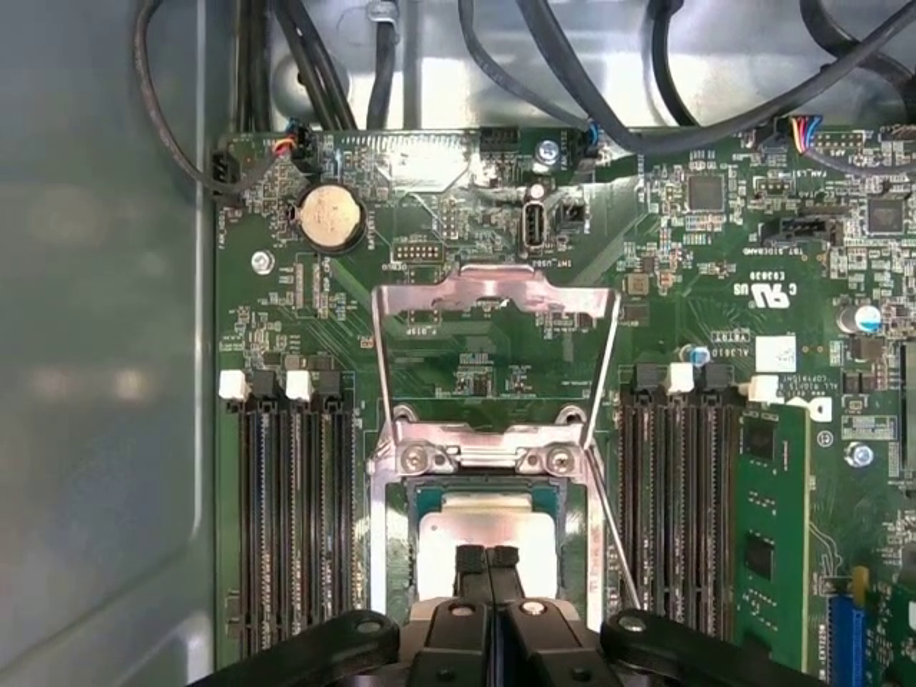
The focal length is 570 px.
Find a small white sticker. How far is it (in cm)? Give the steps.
Location: (775, 351)
Edge pixels: (756, 354), (795, 354)
Apparent size = 795 - 756 = 39 px
Actual size ≈ 1.3 cm
Depth = focal length · actual size / apparent size = 570 · 1.3 / 39 = 19.0 cm
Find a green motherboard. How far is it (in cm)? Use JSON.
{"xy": [754, 407], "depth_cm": 16.7}
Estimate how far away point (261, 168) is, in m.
0.171
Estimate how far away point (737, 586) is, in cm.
17.5
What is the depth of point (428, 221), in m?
0.187
